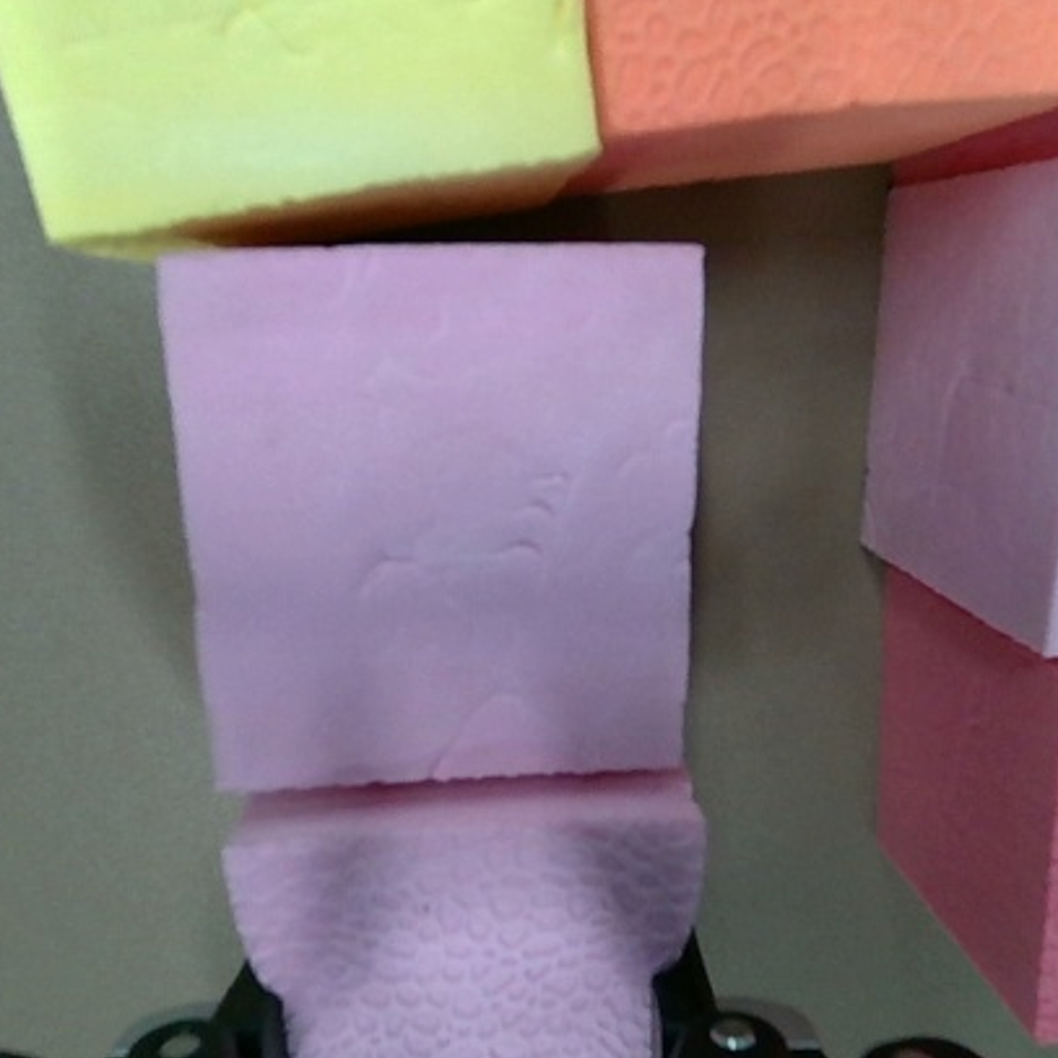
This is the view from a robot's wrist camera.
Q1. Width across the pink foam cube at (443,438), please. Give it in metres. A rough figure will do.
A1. 0.06

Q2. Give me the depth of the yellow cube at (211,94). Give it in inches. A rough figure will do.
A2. 4

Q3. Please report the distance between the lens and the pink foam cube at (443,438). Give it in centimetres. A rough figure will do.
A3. 11

